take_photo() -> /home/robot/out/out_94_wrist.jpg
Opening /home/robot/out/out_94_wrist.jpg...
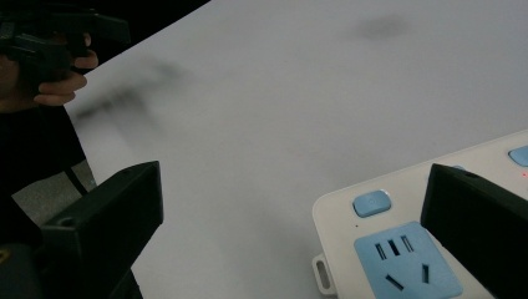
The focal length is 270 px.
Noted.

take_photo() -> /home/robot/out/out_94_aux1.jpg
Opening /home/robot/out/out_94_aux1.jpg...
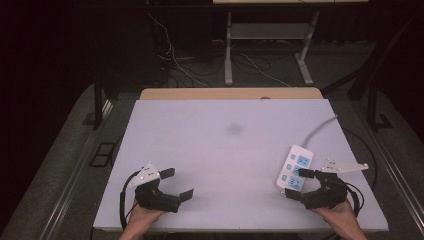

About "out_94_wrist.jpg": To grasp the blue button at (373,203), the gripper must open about 1.1 centimeters.
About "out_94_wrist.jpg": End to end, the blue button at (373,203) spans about 1.9 centimeters.
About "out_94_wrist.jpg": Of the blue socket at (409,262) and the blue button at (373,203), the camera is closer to the blue socket.
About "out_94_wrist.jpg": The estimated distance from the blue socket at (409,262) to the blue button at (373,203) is 3.2 centimeters.
